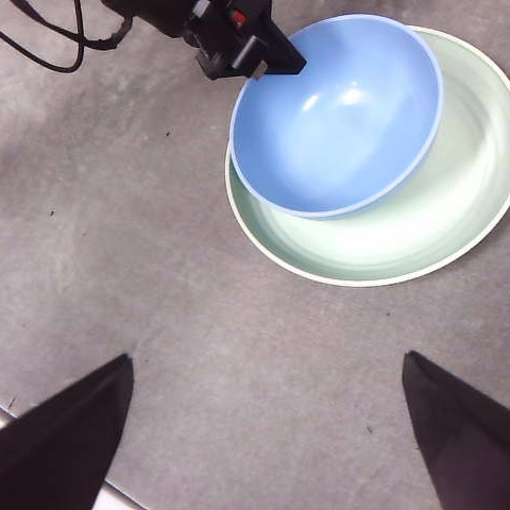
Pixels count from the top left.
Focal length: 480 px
Along the direction of approach, how far does the green plate near column 454, row 199 lie ahead of the tips? I need it in cm. Reply in plain English. -> 20.7 centimetres forward.
Along the line the hand is pointing, how far ahead of the fingertips does the blue bowl near column 326, row 137 lie? I need it in cm. Reply in plain English. -> It's 26.3 centimetres.
Do I correct left or right to get aligned with the blue bowl near column 326, row 137? Reply in plain English. -> right
